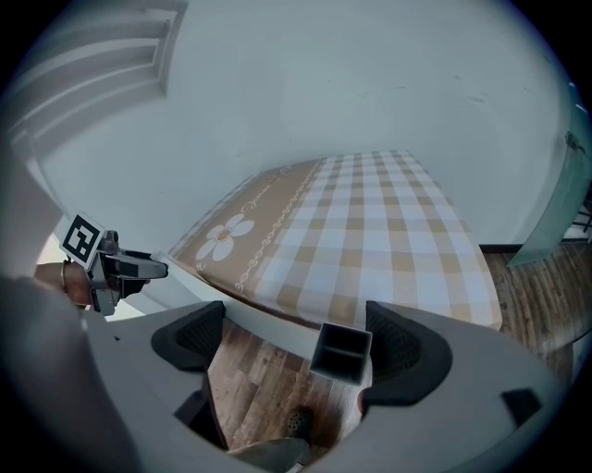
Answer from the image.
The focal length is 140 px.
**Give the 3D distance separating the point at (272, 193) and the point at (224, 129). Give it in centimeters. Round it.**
Around 62 cm

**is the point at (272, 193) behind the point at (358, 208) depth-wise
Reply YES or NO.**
YES

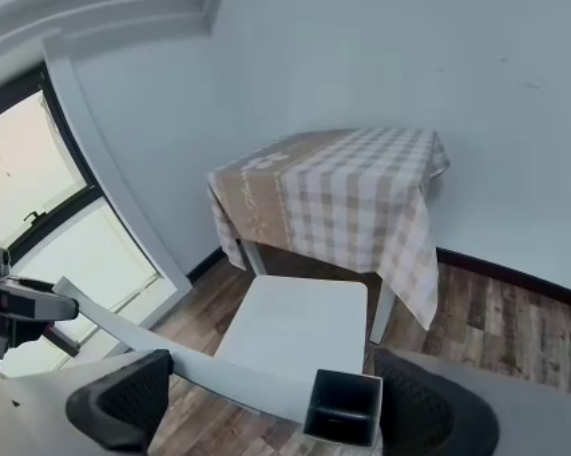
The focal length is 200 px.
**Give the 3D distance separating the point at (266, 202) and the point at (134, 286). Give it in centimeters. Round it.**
Around 137 cm

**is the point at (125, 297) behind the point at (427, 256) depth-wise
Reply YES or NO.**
YES

